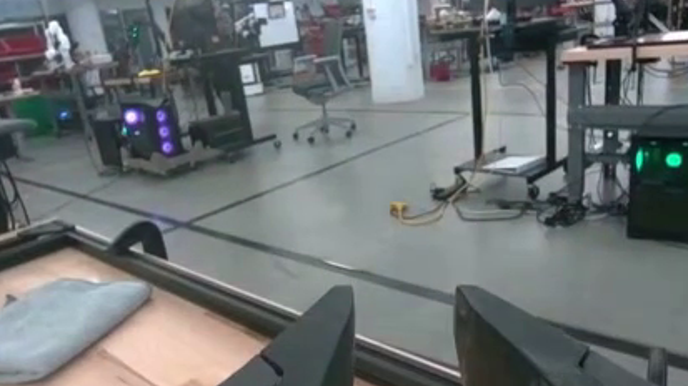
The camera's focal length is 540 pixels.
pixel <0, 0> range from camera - 5.1 meters
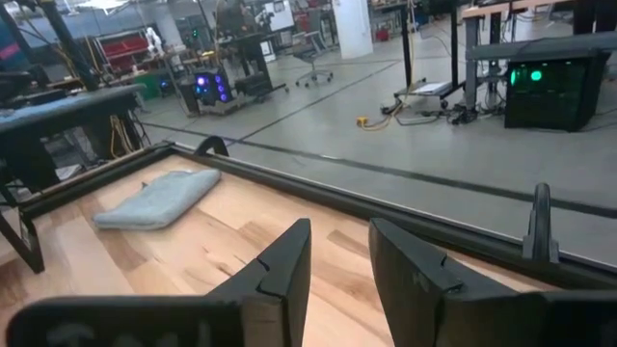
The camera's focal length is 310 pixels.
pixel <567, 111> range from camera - 2.0 meters
